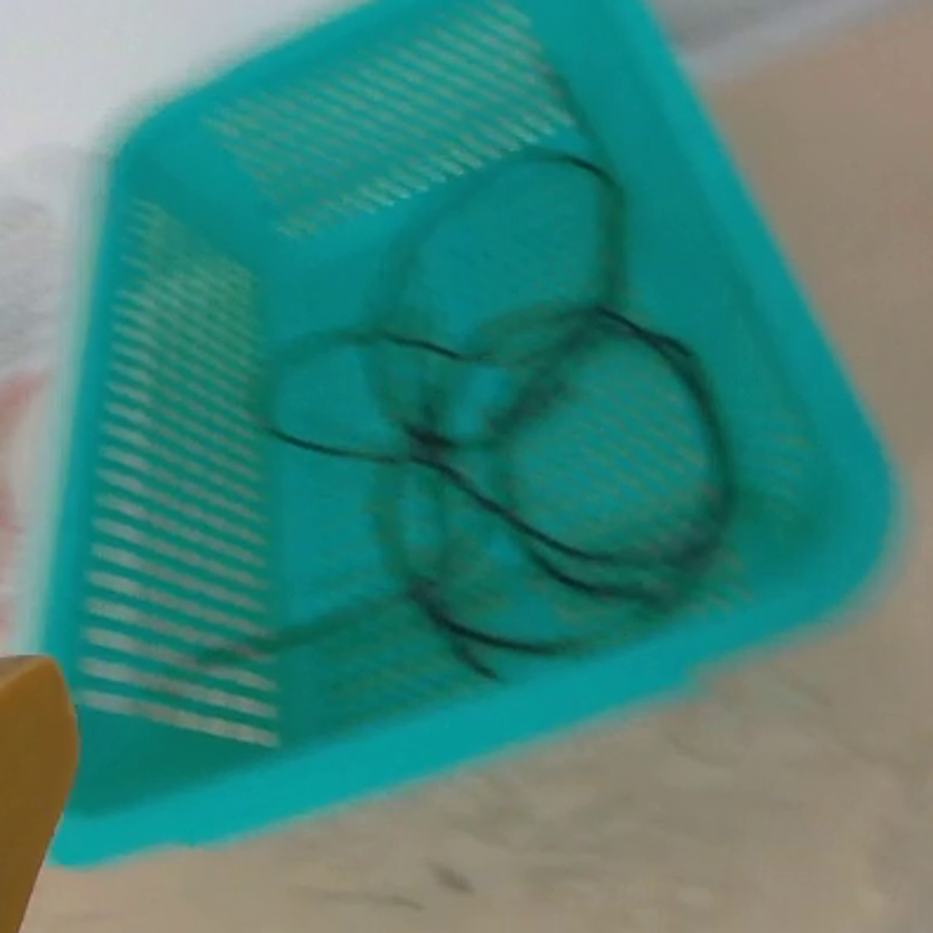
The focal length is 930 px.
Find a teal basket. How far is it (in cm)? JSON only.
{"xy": [260, 675], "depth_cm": 35.7}
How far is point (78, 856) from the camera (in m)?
0.246
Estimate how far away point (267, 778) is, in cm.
23.7
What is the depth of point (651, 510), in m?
0.354
